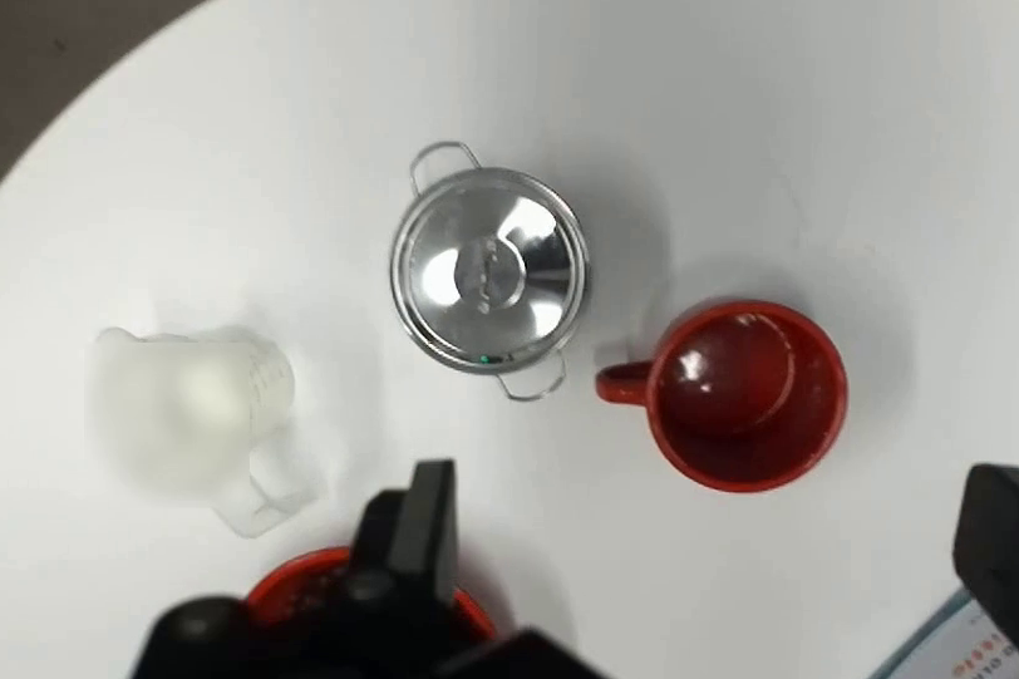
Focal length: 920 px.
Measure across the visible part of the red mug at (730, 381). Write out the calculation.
Physical span ≈ 9.2 cm
Opposite edges: (672, 325), (816, 463)
Span in pixels = √((816 − 672)² + (463 − 325)²) = 199 px
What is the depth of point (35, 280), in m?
0.542
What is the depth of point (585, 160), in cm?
48.9
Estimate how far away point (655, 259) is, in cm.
49.6
